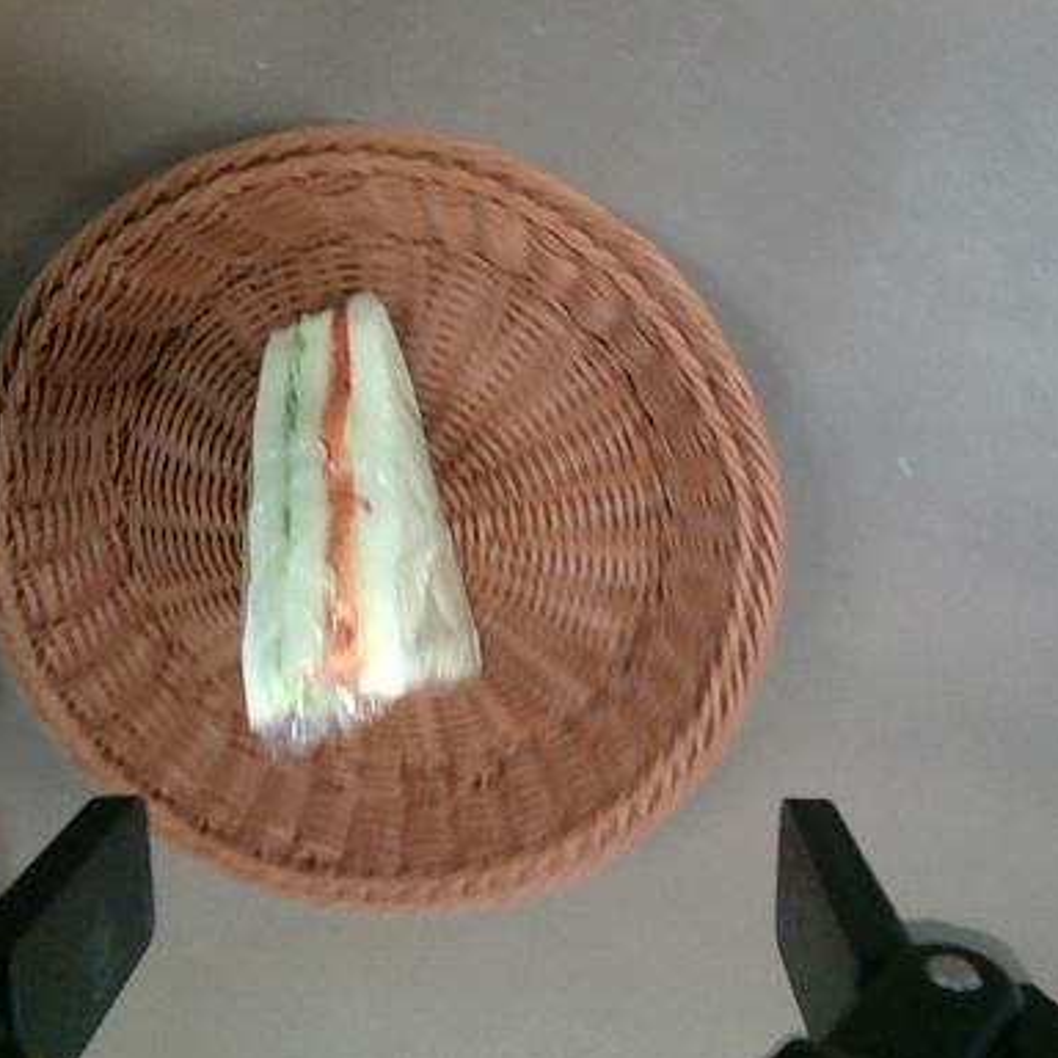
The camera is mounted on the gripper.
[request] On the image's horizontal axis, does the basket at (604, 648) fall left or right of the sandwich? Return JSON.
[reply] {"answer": "right"}
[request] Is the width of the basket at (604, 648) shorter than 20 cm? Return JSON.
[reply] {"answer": false}
